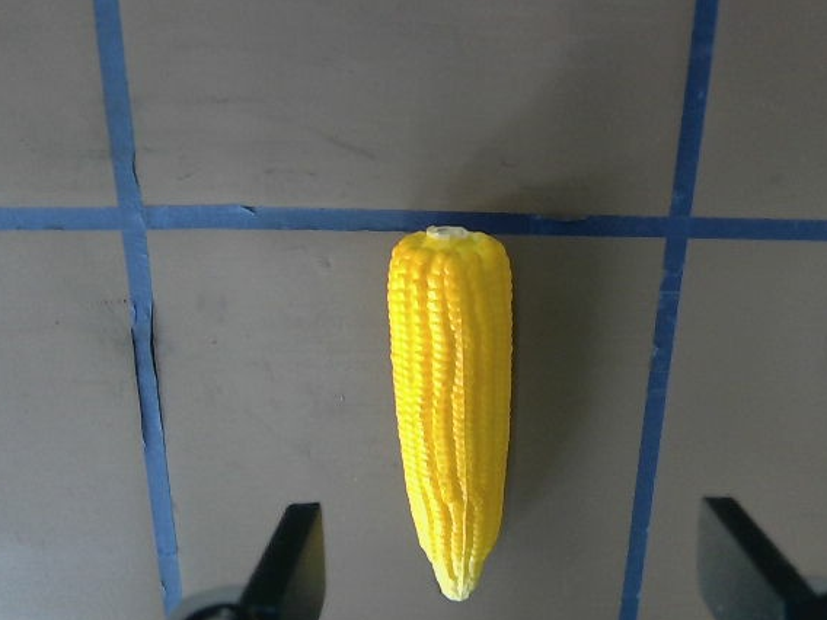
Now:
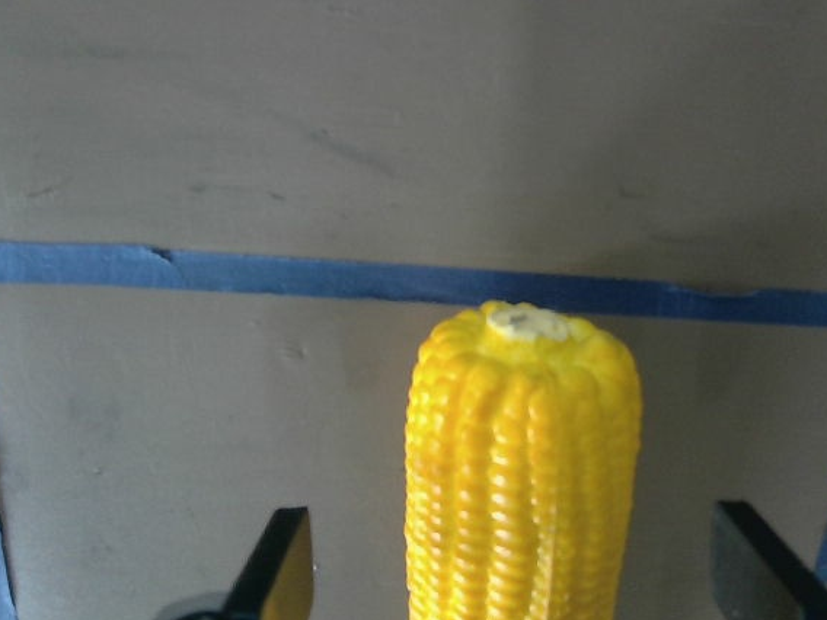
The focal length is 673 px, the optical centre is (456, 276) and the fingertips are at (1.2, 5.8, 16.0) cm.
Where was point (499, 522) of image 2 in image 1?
[434, 330]
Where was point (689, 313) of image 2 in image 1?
[549, 231]
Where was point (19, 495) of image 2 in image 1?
[168, 358]
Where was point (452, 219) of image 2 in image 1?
[409, 182]
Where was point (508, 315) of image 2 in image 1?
[437, 228]
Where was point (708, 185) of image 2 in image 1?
[551, 157]
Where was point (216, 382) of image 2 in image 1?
[280, 283]
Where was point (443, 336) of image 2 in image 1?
[404, 241]
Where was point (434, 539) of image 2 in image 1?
[403, 347]
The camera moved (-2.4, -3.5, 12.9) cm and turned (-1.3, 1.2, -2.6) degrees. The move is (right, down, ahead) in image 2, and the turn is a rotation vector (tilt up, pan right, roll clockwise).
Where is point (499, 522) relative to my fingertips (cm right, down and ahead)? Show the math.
Same point in image 1: (434, 330)
Lens distortion: small
Without the rotation = (434, 330) rotated by (1.3, -1.2, 2.6) degrees = (418, 313)
Shift in y = 313 - 522 = -209 px
Pixels from centre = 313 - 276 = 37 px
Depth = (focal length * move down - pixels from centre * move ahead) / shift = (673 * (-3.5) - 37 * 12.9) / (-209) = (-2355.5 - 477.3) / (-209) = -2832.8 / (-209) = 13.6 cm
Right of the camera = (x - centre x) * depth / focal length = (499 - 456) * 13.6 / 673 = 0.9 cm
Down from the camera = (y - centre y) * depth / focal length = (522 - 276) * 13.6 / 673 = 5.0 cm
From the fingertips = (right, down, depth) - fingertips = (0.9, 5.0, 13.6) - (1.2, 5.8, 16.0) = (-0.3, -0.8, -2.4) cm
Between the fingers? maybe
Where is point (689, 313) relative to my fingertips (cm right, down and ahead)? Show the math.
Same point in image 1: (549, 231)
Lens distortion: small
Without the rotation = (549, 231) rotated by (1.3, -1.2, 2.6) degrees = (537, 220)
Shift in x = 537 - 689 = -152 px
Pixels from centre = 537 - 456 = 81 px
Depth = (focal length * move right - pixels from centre * move ahead) / shift = (673 * (-2.4) - 81 * 12.9) / (-152) = (-1615.2 - 1044.9) / (-152) = -2660.1 / (-152) = 17.5 cm
Right of the camera = (x - centre x) * depth / focal length = (689 - 456) * 17.5 / 673 = 6.1 cm
Down from the camera = (y - centre y) * depth / focal length = (313 - 276) * 17.5 / 673 = 1.0 cm
From the fingertips = (right, down, depth) - fingertips = (6.1, 1.0, 17.5) - (1.2, 5.8, 16.0) = (4.9, -4.8, 1.5) cm
Between the fingers? no
